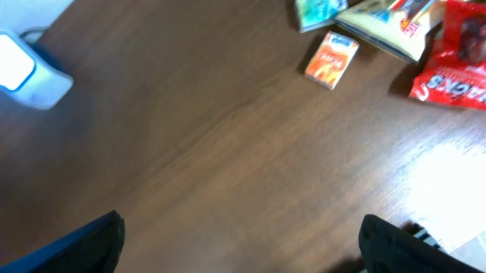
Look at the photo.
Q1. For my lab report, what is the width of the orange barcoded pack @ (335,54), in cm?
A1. About 5.1 cm across.

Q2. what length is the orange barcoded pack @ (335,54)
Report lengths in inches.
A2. I'd say 3.2 in.

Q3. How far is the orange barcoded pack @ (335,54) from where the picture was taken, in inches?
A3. 15.2 in or so.

